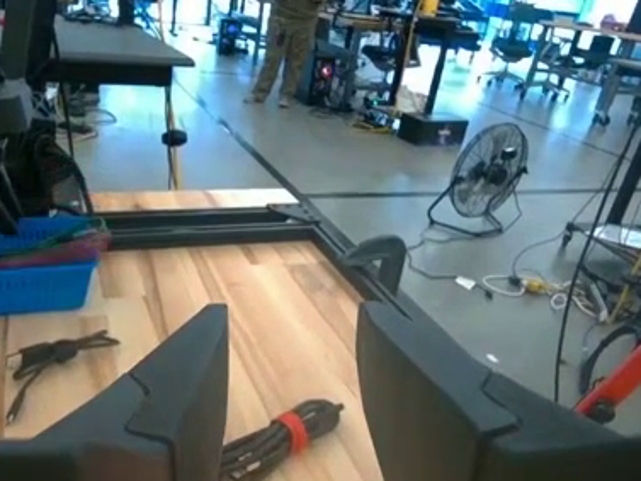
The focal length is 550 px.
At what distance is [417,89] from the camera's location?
511.7 cm

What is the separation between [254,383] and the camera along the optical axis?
49.8 centimetres

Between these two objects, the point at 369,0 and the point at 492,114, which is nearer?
the point at 369,0

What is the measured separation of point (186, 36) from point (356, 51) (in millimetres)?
1878

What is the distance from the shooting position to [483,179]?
3224 millimetres

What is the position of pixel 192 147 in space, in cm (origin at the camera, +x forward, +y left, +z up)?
(380.0, 90.6, 66.1)

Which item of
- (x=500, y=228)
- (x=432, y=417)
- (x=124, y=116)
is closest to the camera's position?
(x=432, y=417)

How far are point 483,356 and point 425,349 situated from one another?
221.2 centimetres

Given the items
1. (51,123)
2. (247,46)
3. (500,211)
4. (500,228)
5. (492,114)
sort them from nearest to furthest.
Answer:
(51,123) → (500,228) → (500,211) → (492,114) → (247,46)

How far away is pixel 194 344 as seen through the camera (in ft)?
0.267

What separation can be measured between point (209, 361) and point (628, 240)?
10.775 feet

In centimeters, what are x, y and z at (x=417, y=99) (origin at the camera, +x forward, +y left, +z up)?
(495.7, -82.7, 123.8)

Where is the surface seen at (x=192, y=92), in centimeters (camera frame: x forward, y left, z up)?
(508.8, 121.5, 140.3)

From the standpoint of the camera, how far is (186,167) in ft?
11.296

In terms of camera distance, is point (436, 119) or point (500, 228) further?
point (436, 119)

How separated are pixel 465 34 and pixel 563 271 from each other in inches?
102.27

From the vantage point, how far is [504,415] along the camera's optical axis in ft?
0.220

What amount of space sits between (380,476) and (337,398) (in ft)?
0.282

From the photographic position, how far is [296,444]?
0.423 meters

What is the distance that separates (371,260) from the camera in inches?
28.00

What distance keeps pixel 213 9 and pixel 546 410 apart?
6061mm

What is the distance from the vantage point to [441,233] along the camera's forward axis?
3.163m

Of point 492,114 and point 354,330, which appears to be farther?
point 492,114
